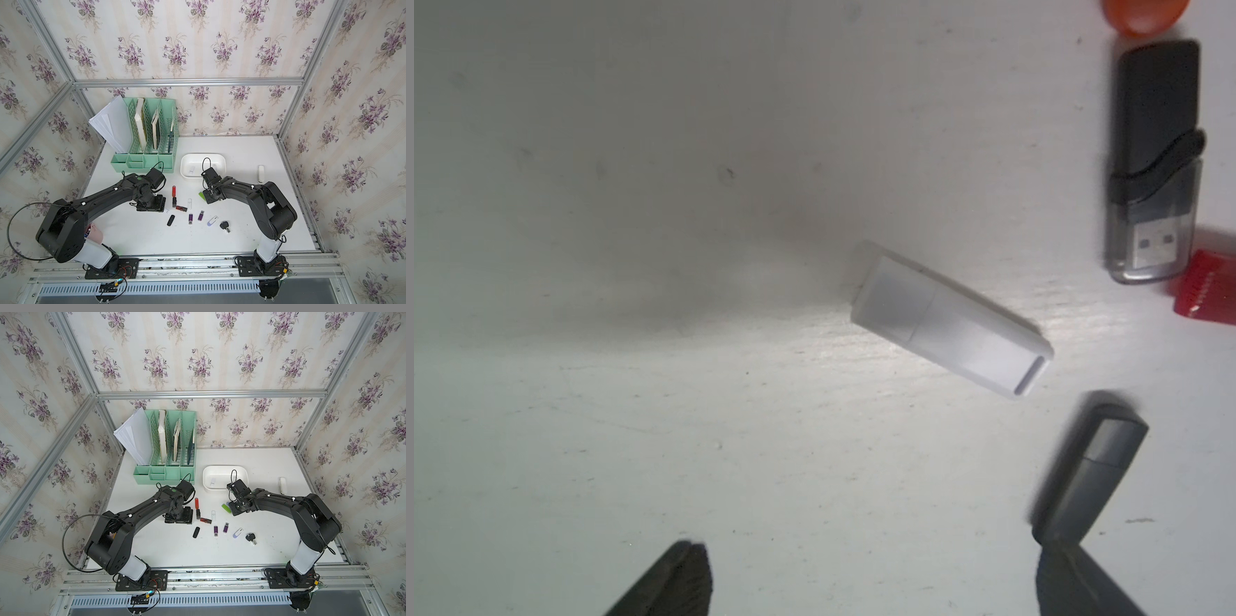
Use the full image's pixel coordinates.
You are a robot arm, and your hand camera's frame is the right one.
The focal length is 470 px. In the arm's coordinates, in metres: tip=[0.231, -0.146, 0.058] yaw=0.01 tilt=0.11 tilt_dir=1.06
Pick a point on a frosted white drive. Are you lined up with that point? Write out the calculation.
Frosted white drive: at (952, 329)
Going straight down, the gripper lands at: (870, 408)
Gap right in the picture ≈ 0.022 m
Gap up in the picture ≈ 0.028 m
Picture right, in the arm's axes = (cos(yaw), sin(yaw)) = (cos(0.01), sin(0.01)) = (1.000, 0.010)
Picture up, in the arm's axes = (-sin(yaw), cos(yaw)) = (-0.010, 1.000)
Move = gap right × picture right + gap up × picture up = 0.022 × (1.000, 0.010) + 0.028 × (-0.010, 1.000) = (0.022, 0.028) m
New position = tip + move = (0.231, -0.146) + (0.022, 0.028) = (0.253, -0.118) m
Length of the move = √(0.022² + 0.028²) = 0.036 m
Lined up (within 0.02 m)? 0.036 ≥ 0.02, so no
